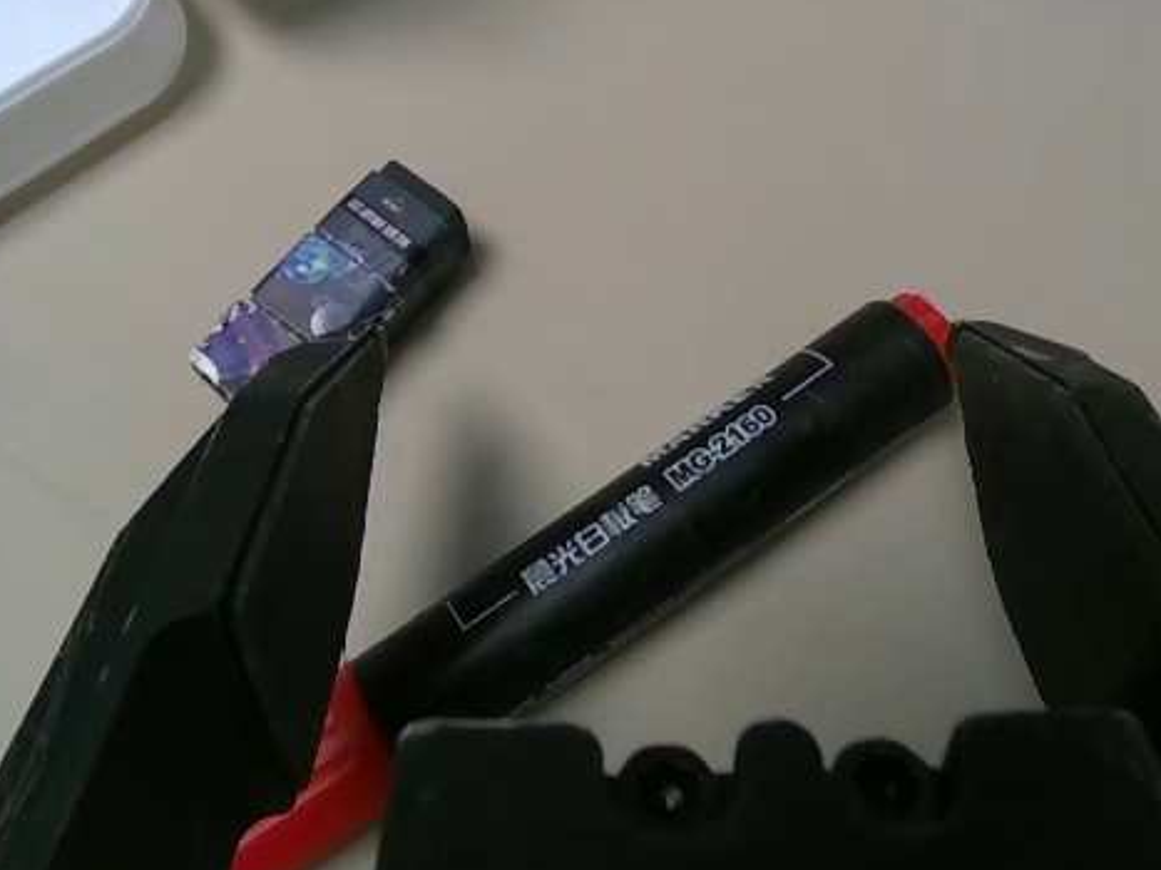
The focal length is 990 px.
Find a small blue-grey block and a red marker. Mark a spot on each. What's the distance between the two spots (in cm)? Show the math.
Small blue-grey block: at (326, 282), depth ≈ 14.2 cm
Red marker: at (660, 505), depth ≈ 12.8 cm
Gap across the image ≈ 5.6 cm
Depth gap = 14.2 - 12.8 = 1.4 cm
Total distance = √(gap across the image² + depth gap²) = √(5.6² + 1.4²) = 5.8 cm
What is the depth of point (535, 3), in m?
0.175
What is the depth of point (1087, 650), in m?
0.088
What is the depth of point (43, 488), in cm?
14.0
